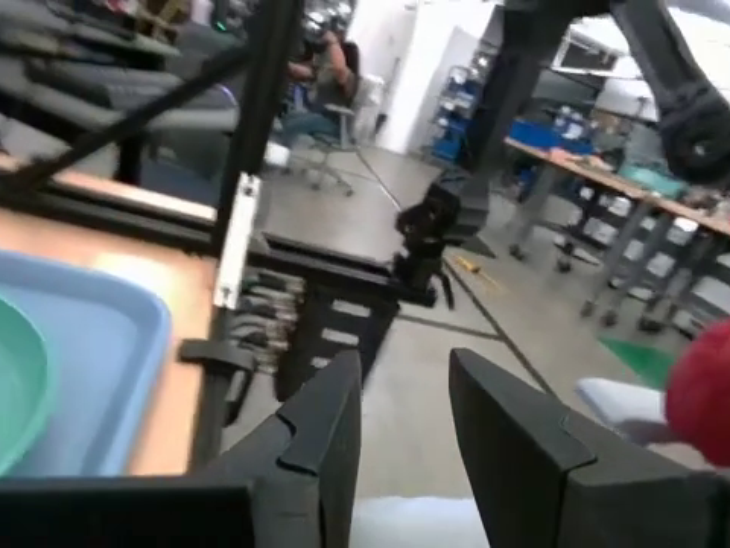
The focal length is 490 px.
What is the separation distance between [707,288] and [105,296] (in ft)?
14.35

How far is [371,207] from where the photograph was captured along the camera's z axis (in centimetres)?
461.7

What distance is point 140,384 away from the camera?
31.1cm

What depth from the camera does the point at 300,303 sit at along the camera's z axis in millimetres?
625

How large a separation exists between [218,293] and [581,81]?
5.92 metres

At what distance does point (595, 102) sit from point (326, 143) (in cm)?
294.4

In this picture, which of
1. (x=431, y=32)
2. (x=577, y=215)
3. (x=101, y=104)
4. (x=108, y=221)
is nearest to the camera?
(x=108, y=221)

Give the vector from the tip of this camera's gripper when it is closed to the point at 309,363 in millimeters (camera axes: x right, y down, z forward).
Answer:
(-81, 96, 535)

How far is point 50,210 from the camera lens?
0.52 meters

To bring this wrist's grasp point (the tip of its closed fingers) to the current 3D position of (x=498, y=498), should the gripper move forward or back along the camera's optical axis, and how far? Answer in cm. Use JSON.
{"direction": "back", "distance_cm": 3.0}

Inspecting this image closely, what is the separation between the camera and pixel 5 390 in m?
0.27

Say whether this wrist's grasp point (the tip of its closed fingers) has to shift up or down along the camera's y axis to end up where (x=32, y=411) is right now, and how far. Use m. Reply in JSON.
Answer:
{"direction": "down", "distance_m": 0.052}

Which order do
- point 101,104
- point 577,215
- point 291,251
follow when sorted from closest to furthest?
point 291,251
point 101,104
point 577,215

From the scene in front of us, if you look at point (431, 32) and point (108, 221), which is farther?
point (431, 32)

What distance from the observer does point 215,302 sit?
1.582 feet

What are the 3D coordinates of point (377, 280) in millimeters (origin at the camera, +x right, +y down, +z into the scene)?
(16, 9, 628)

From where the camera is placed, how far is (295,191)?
13.833ft

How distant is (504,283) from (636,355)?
1.07 metres

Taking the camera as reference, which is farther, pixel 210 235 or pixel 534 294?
pixel 534 294

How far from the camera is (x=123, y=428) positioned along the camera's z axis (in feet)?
0.89

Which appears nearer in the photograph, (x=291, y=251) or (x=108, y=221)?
(x=108, y=221)

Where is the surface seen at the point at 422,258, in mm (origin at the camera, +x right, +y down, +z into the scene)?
(72, -21, 635)

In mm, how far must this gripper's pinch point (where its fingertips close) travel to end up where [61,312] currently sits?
368

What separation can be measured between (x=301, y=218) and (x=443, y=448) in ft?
7.15

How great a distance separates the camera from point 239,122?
0.52m

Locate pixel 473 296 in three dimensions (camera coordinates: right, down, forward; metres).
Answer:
(0.766, 0.156, 3.505)

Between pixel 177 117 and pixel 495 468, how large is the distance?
96.1 cm
